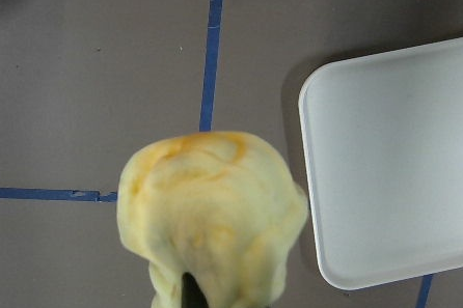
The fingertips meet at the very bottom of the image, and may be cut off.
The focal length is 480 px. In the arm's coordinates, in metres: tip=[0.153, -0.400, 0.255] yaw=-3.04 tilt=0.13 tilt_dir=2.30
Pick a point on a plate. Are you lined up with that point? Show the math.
Plate: pixel (409, 127)
Where the gripper would land: (220, 303)
Offset right in the picture ≈ 0.207 m
Offset up in the picture ≈ -0.003 m
Picture right, in the arm's axes = (cos(yaw), sin(yaw)) = (cos(-3.04), sin(-3.04)) = (-0.995, -0.101)
Picture up, in the arm's axes = (-sin(yaw), cos(yaw)) = (0.101, -0.995)
Move = offset right × picture right + offset up × picture up = 0.207 × (-0.995, -0.101) + (-0.003) × (0.101, -0.995) = (-0.206, -0.018) m
New position = tip + move = (0.153, -0.400) + (-0.206, -0.018) = (-0.053, -0.418) m
Distance to move = √((-0.206)² + (-0.018)²) = 0.207 m
Lined up (within 0.02 m)? 0.207 ≥ 0.02, so no
